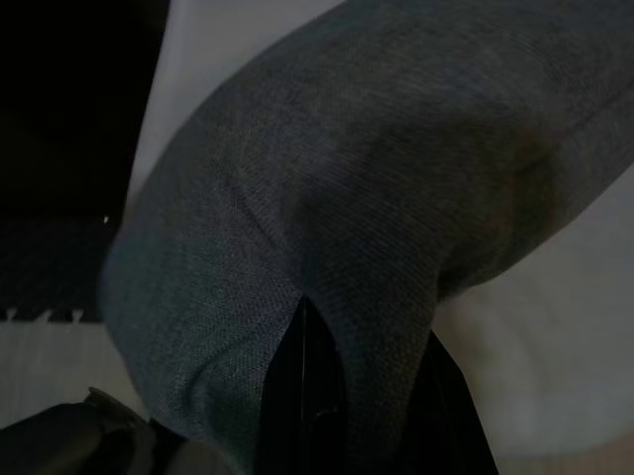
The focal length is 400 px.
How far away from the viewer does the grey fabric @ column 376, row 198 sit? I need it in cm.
8.4 cm

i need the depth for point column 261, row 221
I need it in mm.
115 mm

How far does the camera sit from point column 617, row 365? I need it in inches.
11.4 in

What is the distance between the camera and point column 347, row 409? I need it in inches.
2.6 in

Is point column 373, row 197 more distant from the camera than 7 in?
no

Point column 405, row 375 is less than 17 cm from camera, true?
yes

